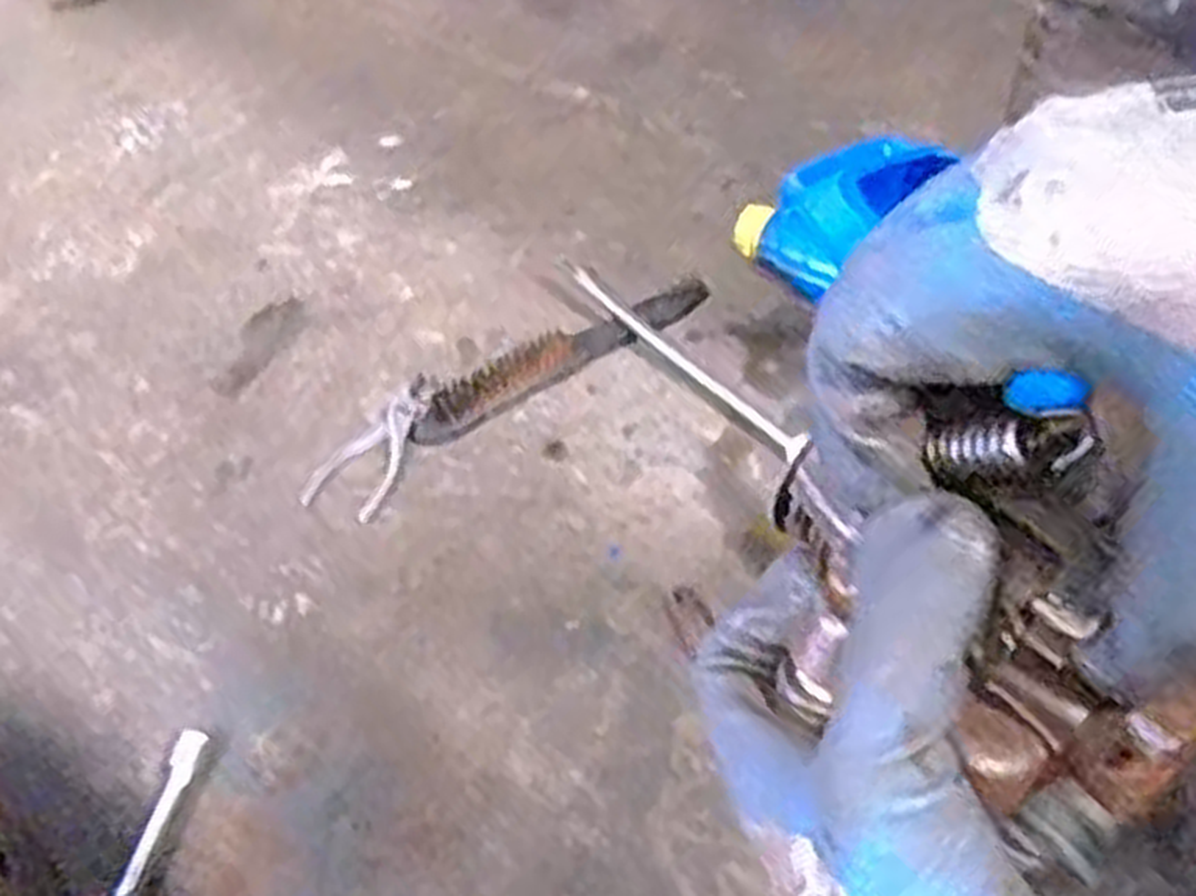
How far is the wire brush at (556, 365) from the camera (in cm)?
99.8
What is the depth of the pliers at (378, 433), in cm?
95.3
